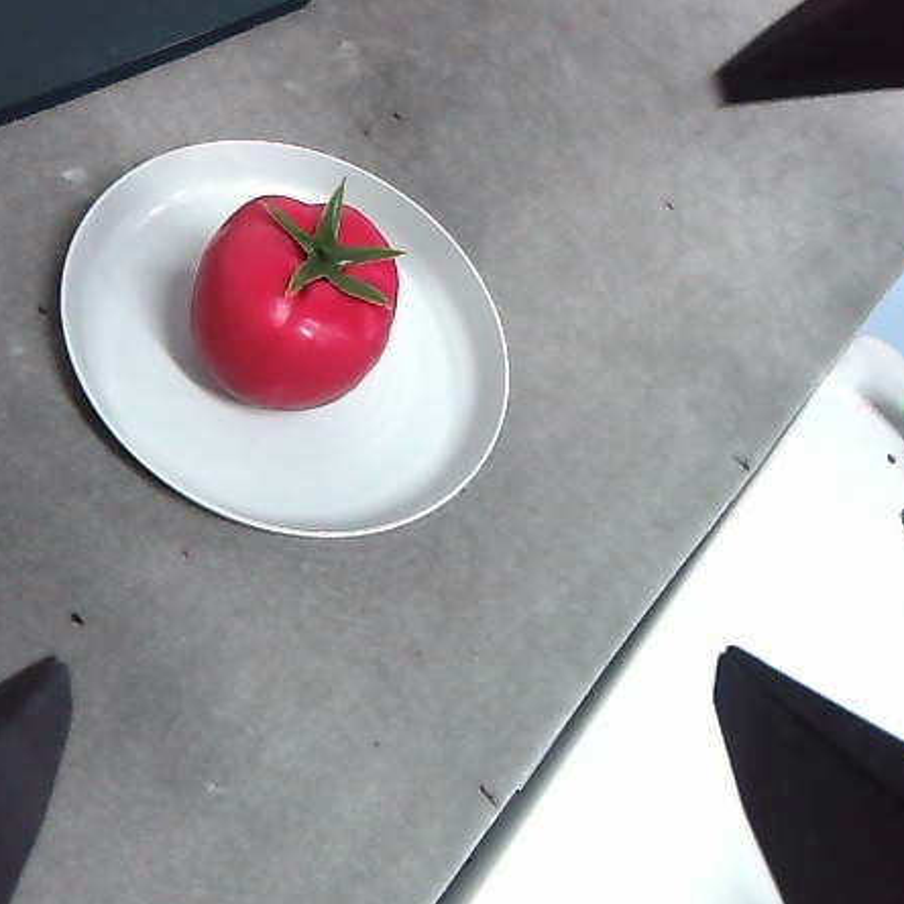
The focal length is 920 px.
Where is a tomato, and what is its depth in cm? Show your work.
Location: (296, 279)
Endpoints: (296, 200), (296, 408)
Apparent size = 408 - 200 = 208 px
Physical size ~ 7.7 cm
Depth = focal length * physical size / apparent size = 920 * 7.7 / 208 = 34.1 cm
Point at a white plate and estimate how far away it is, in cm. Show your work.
Location: (355, 465)
Endpoints: (75, 234), (494, 443)
Apparent size = sqrt((494 - 75)**2 + (443 - 234)**2) = 468 px
Physical size ~ 18.6 cm
Depth = focal length * physical size / apparent size = 920 * 18.6 / 468 = 36.6 cm
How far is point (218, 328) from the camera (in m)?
0.330
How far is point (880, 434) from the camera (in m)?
0.511
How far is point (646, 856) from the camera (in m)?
0.351
